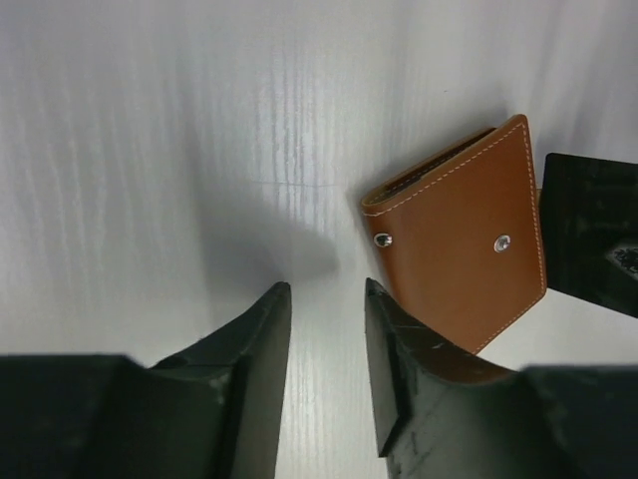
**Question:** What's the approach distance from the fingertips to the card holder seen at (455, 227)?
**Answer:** ~3 centimetres

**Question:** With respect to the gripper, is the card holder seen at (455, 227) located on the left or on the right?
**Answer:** right

